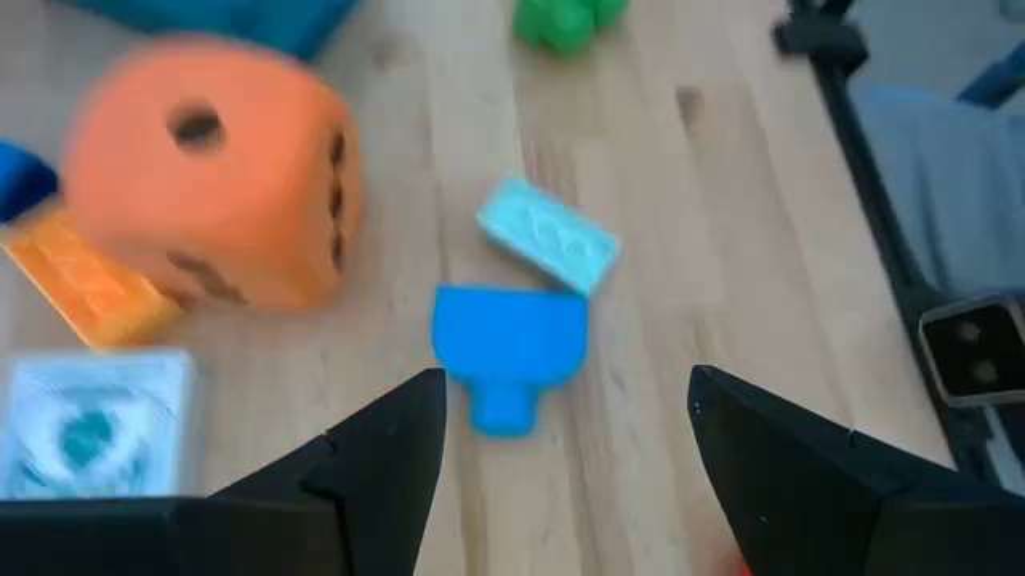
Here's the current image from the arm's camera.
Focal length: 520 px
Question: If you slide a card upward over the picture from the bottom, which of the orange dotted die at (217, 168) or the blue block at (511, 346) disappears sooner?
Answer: the blue block

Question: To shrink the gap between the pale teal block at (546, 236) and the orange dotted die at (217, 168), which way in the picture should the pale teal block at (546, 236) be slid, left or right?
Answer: left

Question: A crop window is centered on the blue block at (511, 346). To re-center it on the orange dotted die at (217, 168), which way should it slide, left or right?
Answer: left

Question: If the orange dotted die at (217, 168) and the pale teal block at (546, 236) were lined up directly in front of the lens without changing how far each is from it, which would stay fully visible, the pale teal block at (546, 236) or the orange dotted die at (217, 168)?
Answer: the orange dotted die

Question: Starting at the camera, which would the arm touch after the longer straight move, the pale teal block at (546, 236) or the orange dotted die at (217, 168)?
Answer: the pale teal block

